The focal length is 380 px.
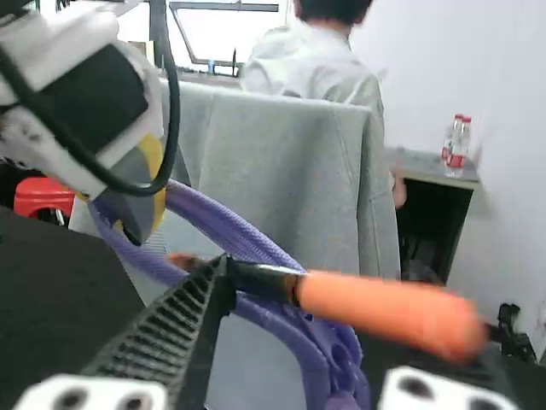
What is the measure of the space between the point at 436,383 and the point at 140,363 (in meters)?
0.058

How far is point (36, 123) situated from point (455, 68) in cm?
187.0

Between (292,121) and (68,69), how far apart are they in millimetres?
507

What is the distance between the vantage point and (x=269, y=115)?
2.042 ft

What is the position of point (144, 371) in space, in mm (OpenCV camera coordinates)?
(-28, 34, 78)

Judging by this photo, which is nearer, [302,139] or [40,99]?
[40,99]

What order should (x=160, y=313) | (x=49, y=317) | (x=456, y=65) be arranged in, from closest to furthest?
(x=160, y=313) → (x=49, y=317) → (x=456, y=65)

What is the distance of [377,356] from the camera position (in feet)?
1.116

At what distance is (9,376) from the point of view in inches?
11.22

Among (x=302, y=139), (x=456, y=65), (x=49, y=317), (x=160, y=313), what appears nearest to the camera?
(x=160, y=313)

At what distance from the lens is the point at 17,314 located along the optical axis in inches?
13.55

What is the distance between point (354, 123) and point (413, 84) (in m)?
1.353

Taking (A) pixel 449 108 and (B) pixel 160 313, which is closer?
(B) pixel 160 313

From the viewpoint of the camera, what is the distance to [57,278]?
1.303ft

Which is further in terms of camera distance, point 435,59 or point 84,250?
point 435,59

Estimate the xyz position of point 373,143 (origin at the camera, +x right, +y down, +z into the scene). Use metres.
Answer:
(0.152, -0.102, 0.632)

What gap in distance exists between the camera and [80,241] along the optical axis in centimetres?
46.8

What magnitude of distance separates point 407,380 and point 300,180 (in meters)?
0.575

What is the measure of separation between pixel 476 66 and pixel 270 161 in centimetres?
141.0

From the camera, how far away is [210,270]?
0.114 m

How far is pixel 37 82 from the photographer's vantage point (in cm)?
11.6

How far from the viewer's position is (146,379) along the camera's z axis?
0.077 m

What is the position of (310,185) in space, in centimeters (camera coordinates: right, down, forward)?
(5.1, -3.3, 64.2)
